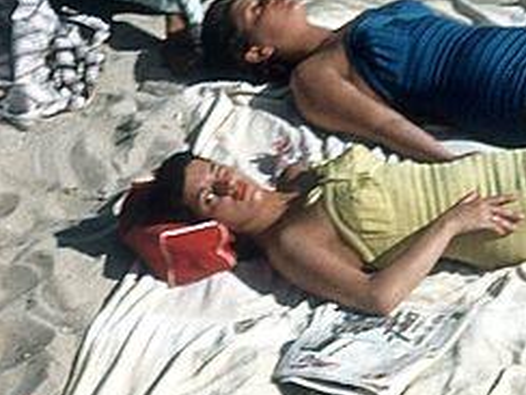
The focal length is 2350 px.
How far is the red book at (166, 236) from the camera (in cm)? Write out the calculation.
Edge pixels: (120, 204), (234, 268)
Actual size ~ 34.1 cm
Size in the image = sqrt((234 - 120)**2 + (268 - 204)**2) = 131 px
Depth = focal length * actual size / size in the image = 2350 * 34.1 / 131 = 611.7 cm
